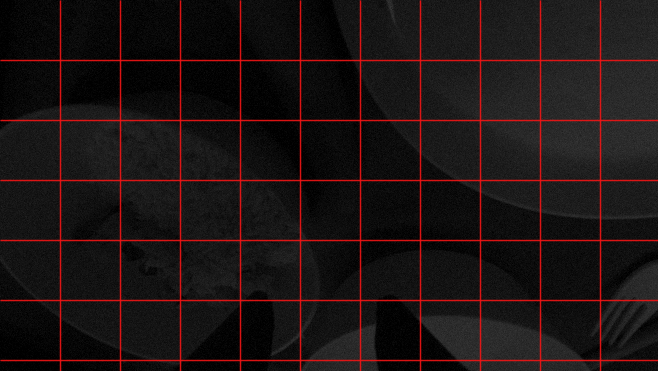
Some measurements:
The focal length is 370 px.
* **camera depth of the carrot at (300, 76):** 11.1 cm.
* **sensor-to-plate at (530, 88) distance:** 12.5 cm.
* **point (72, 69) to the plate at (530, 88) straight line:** 15.8 cm.
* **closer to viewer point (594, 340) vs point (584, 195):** Point (584, 195).
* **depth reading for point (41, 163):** 13.0 cm.
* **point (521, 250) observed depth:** 16.8 cm.
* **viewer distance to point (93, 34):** 12.1 cm.
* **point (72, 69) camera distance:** 12.6 cm.
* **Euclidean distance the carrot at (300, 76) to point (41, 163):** 10.0 cm.
